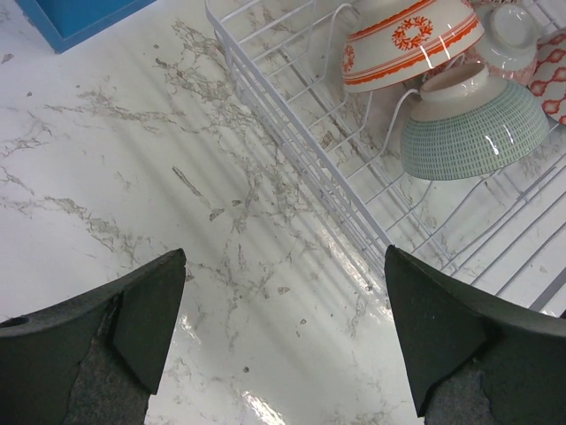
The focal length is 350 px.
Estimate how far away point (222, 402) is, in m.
0.291
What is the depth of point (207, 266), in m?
0.305
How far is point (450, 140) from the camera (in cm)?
25.1
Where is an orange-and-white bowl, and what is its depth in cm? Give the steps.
Position in the image: (417, 35)
Edges: (345, 46), (470, 46)
Apparent span = 470 - 345 = 125 px
Actual span ~ 9.1 cm
Distance from the camera = focal length * actual span / apparent span = 350 * 9.1 / 125 = 25.5 cm
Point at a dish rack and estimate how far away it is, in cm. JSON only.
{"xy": [490, 230], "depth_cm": 36.2}
